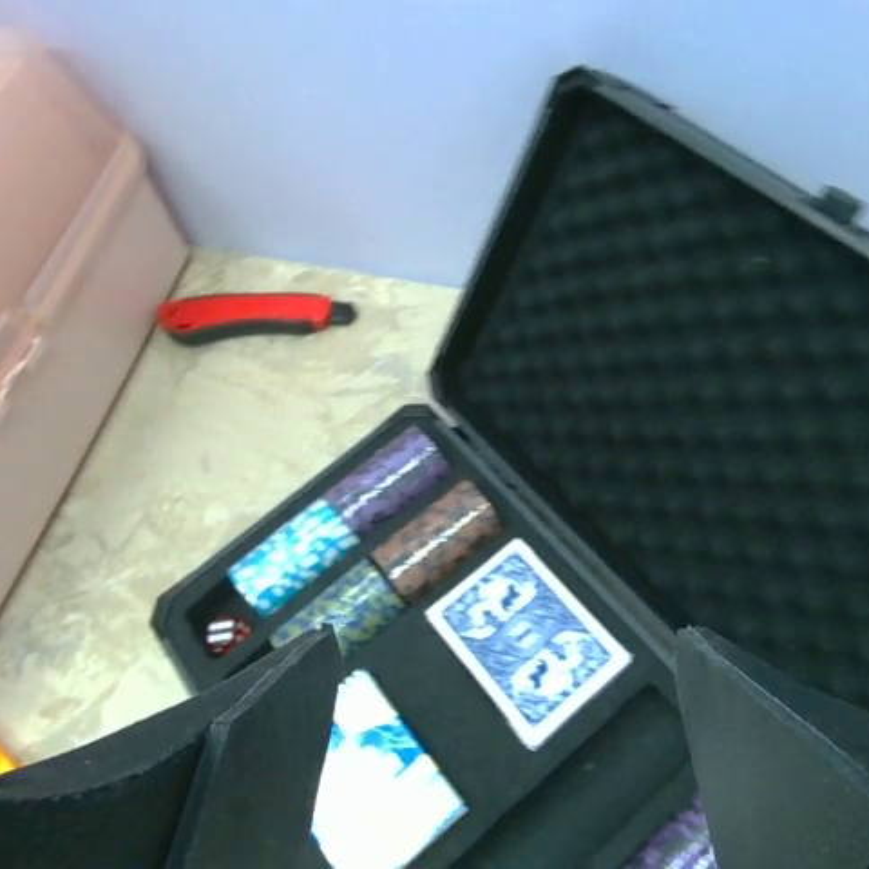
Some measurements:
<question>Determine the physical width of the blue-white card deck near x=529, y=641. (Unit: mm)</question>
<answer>91 mm wide.</answer>
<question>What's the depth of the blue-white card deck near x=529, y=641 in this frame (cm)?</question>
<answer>It's roughly 40.7 cm from the lens.</answer>
